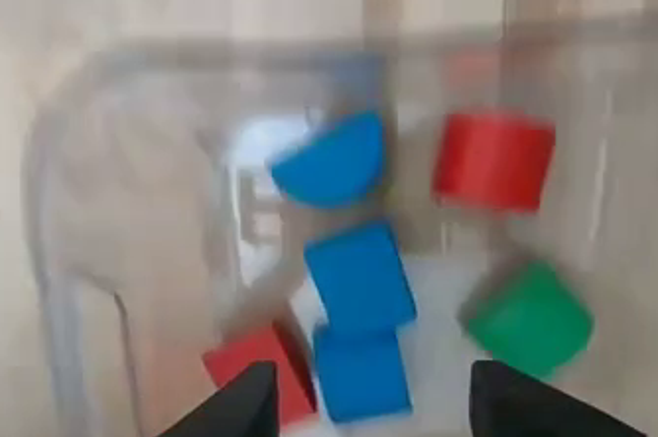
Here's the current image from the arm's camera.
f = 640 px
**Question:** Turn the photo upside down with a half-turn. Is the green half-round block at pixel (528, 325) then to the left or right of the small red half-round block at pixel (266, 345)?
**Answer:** left

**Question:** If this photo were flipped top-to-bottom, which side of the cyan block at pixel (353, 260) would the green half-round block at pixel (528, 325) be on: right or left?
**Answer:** right

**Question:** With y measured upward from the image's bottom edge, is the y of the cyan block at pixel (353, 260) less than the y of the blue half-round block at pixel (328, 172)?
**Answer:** yes

